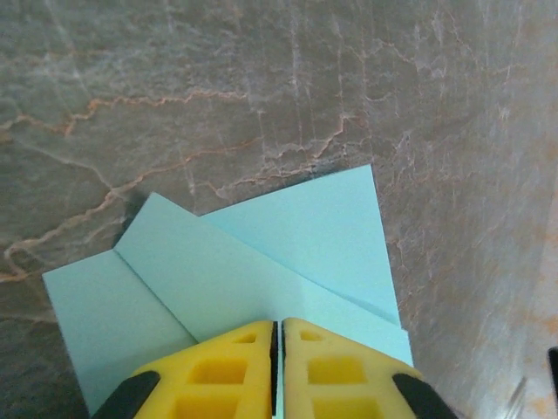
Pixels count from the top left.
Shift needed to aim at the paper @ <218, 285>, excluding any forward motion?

Left by 0.6 in, up by 0.8 in.

